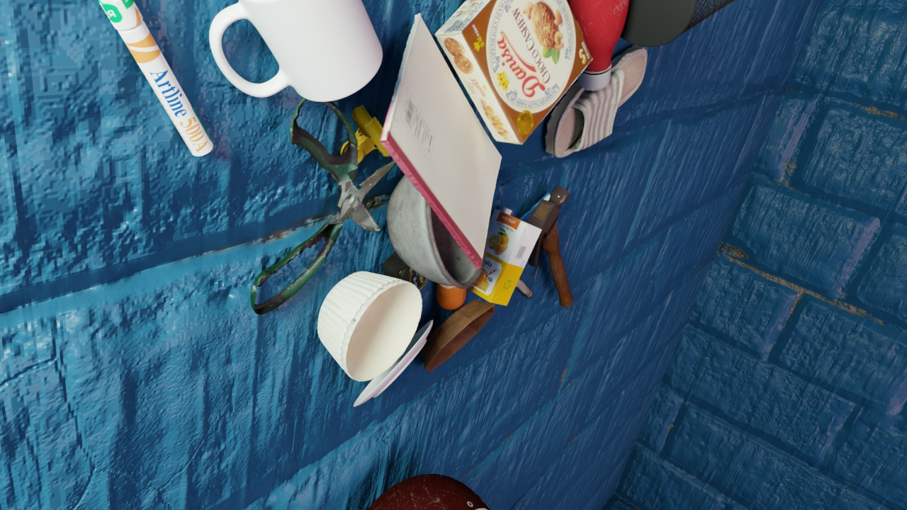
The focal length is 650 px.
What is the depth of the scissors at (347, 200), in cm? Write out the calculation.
Edge pixels: (326, 102), (276, 308)
Real size parallel to the image plane ~ 18.7 cm
Size in pixels = sqrt((326 - 276)**2 + (308 - 102)**2) = 212 px
Depth = focal length * real size / size in pixels = 650 * 18.7 / 212 = 57.3 cm
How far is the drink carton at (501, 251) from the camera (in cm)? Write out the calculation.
Edge pixels: (518, 219), (482, 298)
Real size parallel to the image plane ~ 12.0 cm
Size in pixels = sqrt((518 - 482)**2 + (298 - 219)**2) = 87 px
Depth = focal length * real size / size in pixels = 650 * 12.0 / 87 = 89.7 cm
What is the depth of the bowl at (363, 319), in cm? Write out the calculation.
Edge pixels: (366, 271), (366, 381)
Real size parallel to the image plane ~ 11.7 cm
Size in pixels = 381 - 271 = 110 px
Depth = focal length * real size / size in pixels = 650 * 11.7 / 110 = 69.1 cm
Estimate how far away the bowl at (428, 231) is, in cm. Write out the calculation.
Edge pixels: (394, 188), (473, 285)
Real size parallel to the image plane ~ 13.1 cm
Size in pixels = sqrt((473 - 394)**2 + (285 - 188)**2) = 125 px
Depth = focal length * real size / size in pixels = 650 * 13.1 / 125 = 68.1 cm
